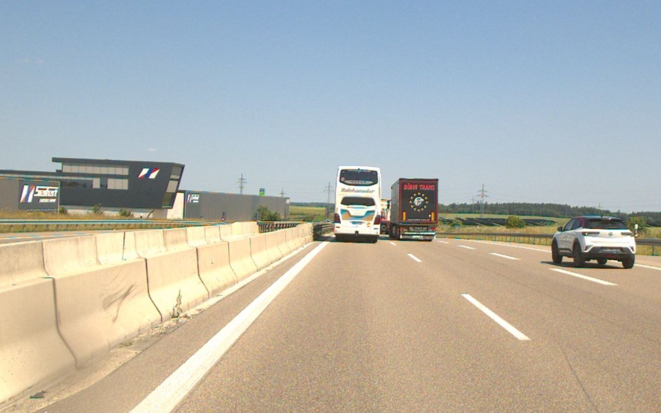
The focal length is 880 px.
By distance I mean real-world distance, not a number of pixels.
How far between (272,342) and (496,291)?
8122 mm

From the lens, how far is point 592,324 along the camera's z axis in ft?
40.1

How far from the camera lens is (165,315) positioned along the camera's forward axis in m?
12.1

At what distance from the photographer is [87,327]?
9.20 metres

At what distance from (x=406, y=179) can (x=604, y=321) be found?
4425 cm

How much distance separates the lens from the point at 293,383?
25.9 feet

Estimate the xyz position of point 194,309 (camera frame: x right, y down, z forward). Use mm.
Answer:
(-2134, 1553, 13989)

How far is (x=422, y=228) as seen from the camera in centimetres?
5664

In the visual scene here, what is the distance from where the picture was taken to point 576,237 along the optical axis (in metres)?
26.7

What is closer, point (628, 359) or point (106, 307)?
point (628, 359)

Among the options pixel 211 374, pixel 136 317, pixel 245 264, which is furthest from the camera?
pixel 245 264

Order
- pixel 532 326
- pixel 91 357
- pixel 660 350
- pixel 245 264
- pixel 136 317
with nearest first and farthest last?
1. pixel 91 357
2. pixel 660 350
3. pixel 136 317
4. pixel 532 326
5. pixel 245 264

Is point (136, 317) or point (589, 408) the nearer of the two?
point (589, 408)

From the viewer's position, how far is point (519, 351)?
9721 millimetres

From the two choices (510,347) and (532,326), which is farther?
(532,326)

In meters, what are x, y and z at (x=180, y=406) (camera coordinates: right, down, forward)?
(-1.18, 1.50, 6.98)

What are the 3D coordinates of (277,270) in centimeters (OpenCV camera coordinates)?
(-137, 158, 2288)

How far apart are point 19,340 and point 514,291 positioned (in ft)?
38.0

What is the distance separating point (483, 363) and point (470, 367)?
333mm

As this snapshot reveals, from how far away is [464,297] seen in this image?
634 inches

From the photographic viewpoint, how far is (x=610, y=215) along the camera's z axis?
2617cm

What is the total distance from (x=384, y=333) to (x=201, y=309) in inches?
149

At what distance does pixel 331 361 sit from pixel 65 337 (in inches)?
104
